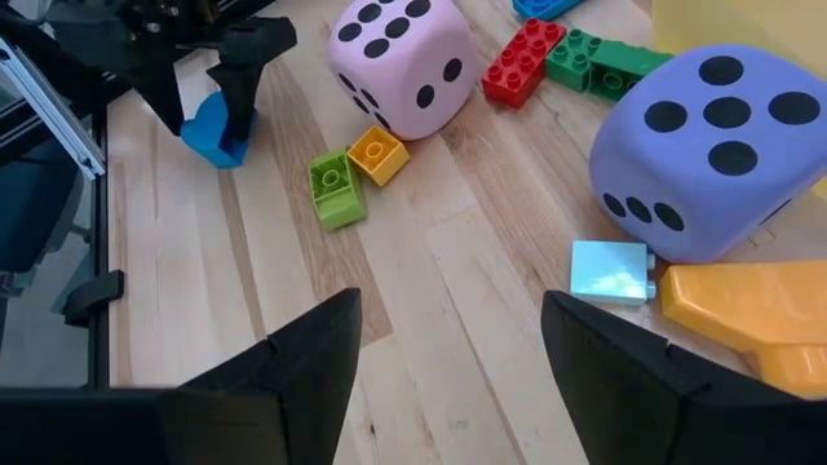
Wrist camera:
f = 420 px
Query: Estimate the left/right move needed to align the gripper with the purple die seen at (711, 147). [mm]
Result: Right by 115 millimeters
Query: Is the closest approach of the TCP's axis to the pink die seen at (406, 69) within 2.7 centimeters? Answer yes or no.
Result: No
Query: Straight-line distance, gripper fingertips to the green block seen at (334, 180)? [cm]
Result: 22.9 centimeters
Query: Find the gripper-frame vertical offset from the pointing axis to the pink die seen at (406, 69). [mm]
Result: Up by 61 millimeters
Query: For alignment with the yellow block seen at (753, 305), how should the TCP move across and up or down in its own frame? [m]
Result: Right by 0.145 meters, down by 0.042 meters
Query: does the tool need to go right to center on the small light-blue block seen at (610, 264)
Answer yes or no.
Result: Yes
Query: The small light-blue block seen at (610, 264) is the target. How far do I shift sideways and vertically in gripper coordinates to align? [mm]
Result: Right by 97 millimeters, down by 41 millimeters
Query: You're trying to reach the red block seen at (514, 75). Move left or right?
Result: Right
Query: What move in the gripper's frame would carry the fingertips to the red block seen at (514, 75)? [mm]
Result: Right by 60 millimeters, up by 57 millimeters, forward by 224 millimeters
